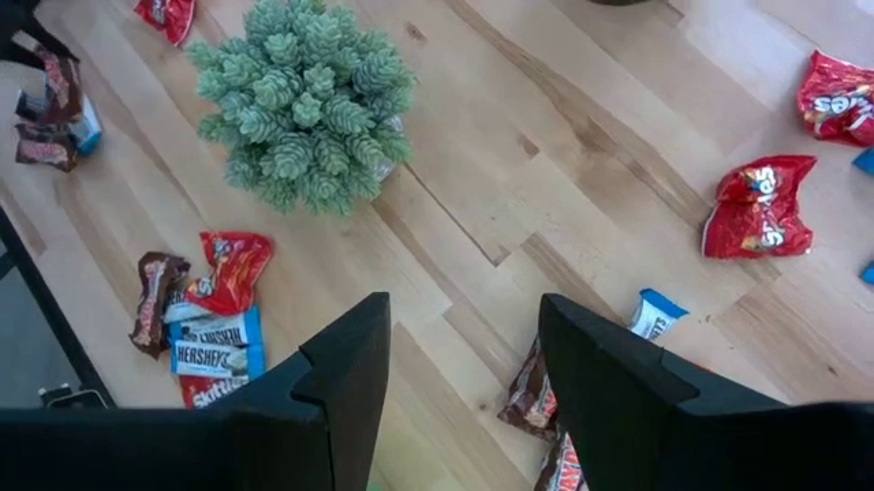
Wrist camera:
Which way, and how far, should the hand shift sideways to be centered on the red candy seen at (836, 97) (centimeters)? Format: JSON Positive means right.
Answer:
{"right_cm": 25.0}
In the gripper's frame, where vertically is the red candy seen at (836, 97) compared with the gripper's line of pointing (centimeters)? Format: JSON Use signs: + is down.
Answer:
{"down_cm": -4.3}
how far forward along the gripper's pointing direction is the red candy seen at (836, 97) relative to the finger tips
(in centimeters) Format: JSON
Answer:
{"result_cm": 20.5}
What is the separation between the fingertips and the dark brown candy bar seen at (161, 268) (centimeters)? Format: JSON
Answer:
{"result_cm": 39.0}
